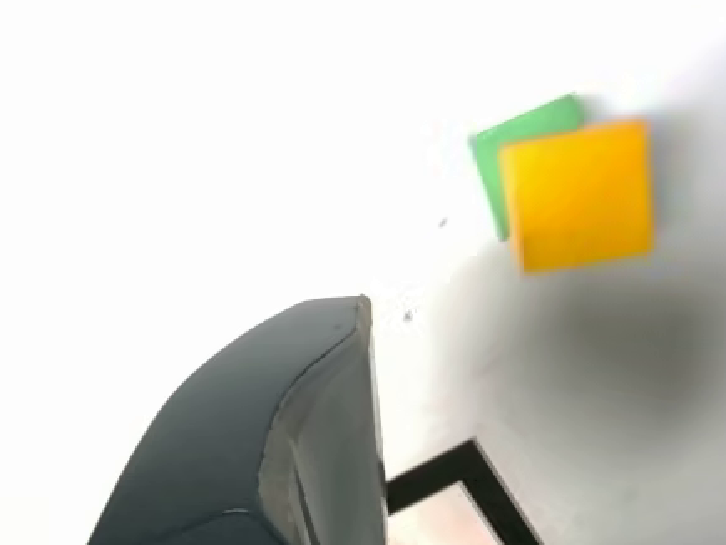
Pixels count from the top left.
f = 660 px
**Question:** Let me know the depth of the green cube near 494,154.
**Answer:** 23.3 cm

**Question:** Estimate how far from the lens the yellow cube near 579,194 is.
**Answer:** 21.5 cm

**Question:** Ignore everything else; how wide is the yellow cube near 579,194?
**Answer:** 4.6 cm

